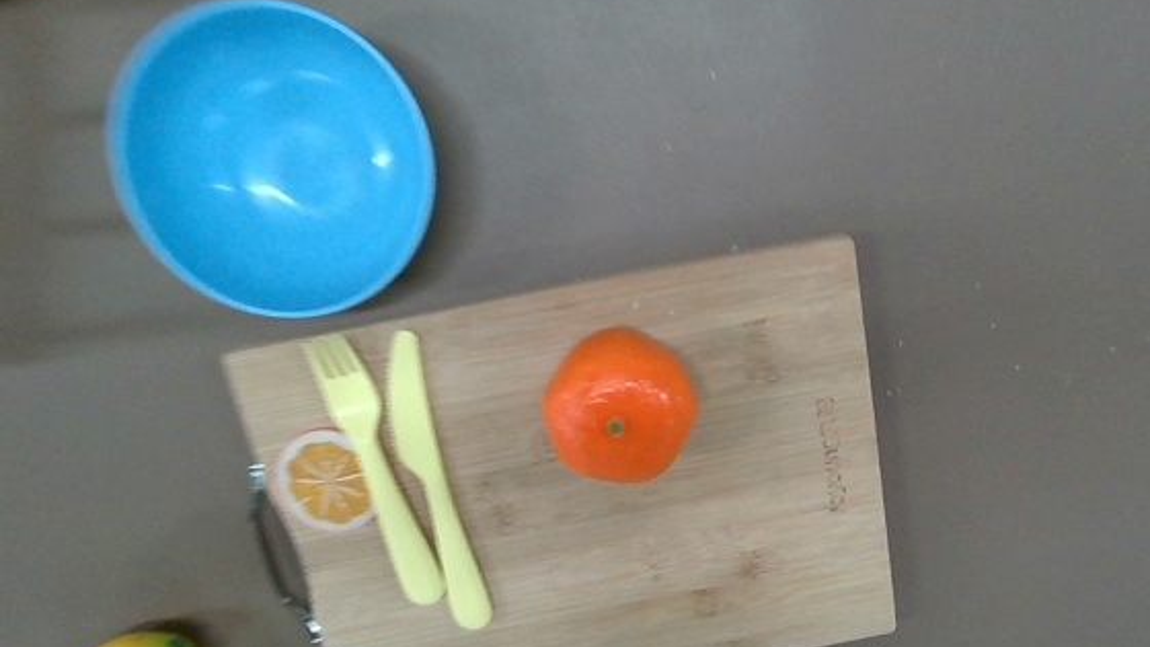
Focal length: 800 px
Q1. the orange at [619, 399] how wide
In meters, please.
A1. 0.067 meters.

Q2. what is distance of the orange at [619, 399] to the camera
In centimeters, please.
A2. 36.3 centimeters.

